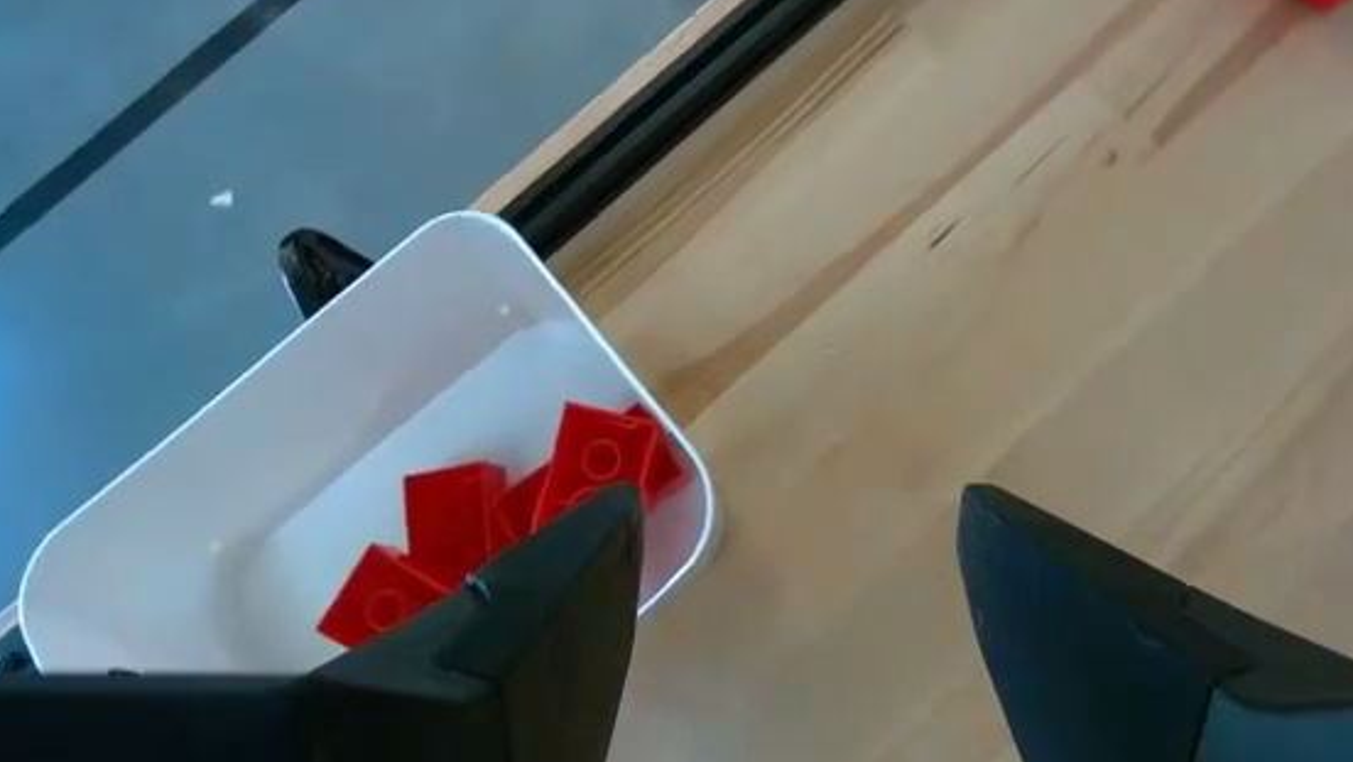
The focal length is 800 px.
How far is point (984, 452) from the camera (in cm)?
28.1
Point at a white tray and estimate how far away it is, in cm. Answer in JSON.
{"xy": [182, 579], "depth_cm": 29.1}
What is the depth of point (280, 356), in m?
0.253
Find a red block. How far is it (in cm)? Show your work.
Pixel: (388, 589)
Edge pixels: (344, 645), (410, 566)
Size in the image = sqrt((410 - 344)^2 + (645 - 566)^2) = 103 px
True size ≈ 3.2 cm
Distance = focal length * true size / size in the image = 800 * 3.2 / 103 = 24.9 cm
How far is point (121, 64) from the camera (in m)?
1.532
